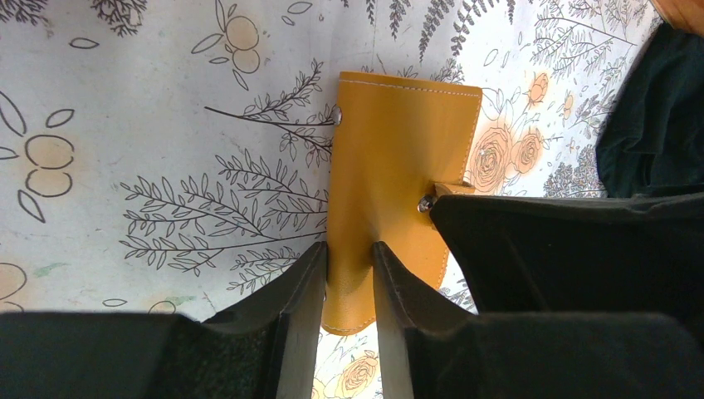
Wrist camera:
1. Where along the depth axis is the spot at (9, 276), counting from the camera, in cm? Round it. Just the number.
9
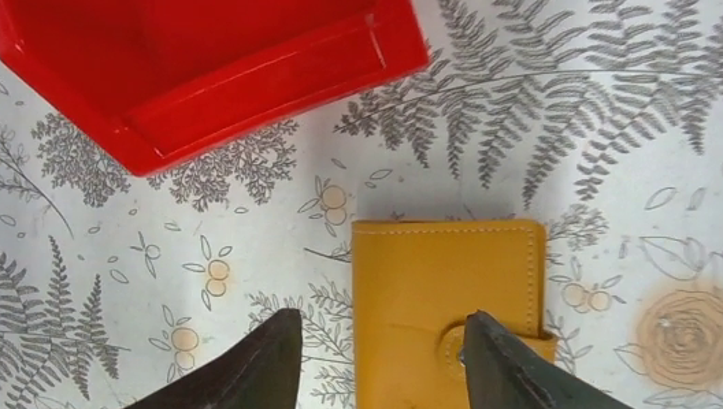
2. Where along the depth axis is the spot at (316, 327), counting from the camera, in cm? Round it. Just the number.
25
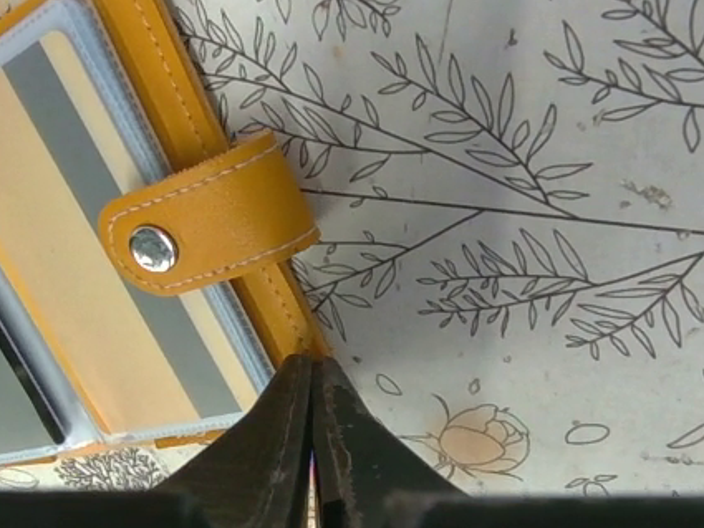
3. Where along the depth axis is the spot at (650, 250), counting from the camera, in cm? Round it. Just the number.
12
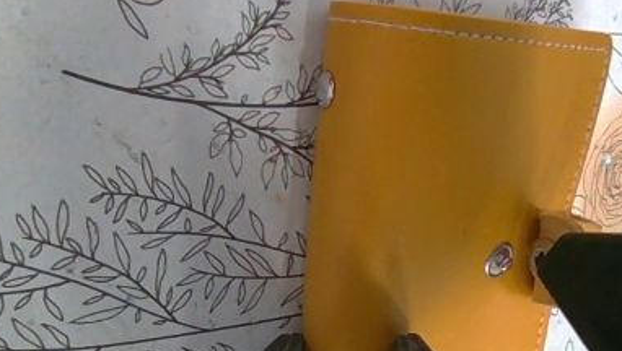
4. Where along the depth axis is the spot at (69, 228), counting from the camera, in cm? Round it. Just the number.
12
